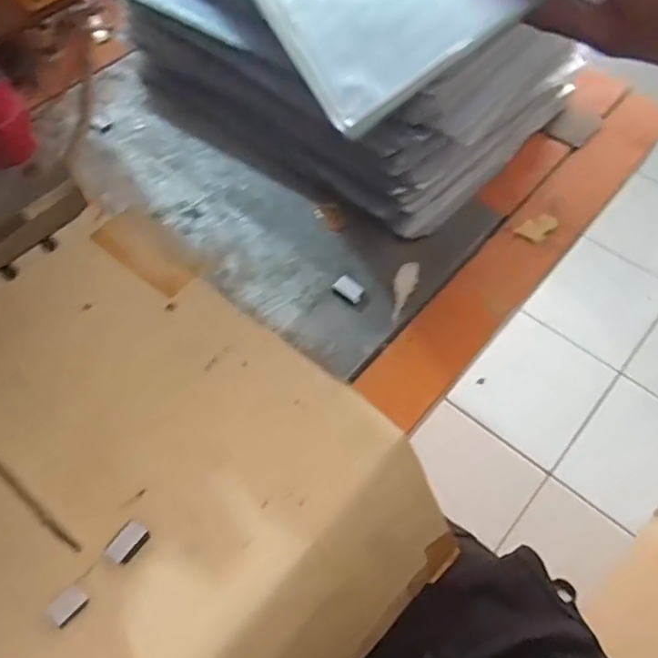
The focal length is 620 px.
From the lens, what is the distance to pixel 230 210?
1.653 ft

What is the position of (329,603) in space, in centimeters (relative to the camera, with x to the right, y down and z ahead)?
(0.0, 16.6, 37.9)

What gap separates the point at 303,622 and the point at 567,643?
222mm

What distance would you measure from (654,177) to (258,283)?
1599 millimetres

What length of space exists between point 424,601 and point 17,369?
335 millimetres

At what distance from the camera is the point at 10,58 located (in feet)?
1.097

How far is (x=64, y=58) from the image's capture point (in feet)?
1.233

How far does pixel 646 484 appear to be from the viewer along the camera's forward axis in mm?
1448

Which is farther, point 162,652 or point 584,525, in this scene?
point 584,525

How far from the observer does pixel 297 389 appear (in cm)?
40.8

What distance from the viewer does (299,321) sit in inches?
17.48

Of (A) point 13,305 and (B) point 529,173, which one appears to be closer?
(A) point 13,305

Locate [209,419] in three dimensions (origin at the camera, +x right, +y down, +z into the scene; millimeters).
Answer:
(-76, 57, 398)

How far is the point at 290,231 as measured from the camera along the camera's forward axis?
1.606ft

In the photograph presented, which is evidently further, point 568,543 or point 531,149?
point 568,543

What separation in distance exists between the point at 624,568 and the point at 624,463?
434 millimetres

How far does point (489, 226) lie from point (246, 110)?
220 millimetres

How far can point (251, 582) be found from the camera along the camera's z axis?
35.4cm

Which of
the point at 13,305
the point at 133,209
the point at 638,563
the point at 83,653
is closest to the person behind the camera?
the point at 83,653

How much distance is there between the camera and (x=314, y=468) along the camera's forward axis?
38.0 centimetres

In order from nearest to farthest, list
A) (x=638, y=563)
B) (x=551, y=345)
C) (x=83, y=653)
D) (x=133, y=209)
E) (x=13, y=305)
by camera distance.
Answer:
(x=83, y=653), (x=13, y=305), (x=133, y=209), (x=638, y=563), (x=551, y=345)

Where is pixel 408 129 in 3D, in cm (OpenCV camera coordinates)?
(5.3, -13.3, 41.5)

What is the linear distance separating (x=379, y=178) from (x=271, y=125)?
0.368 feet
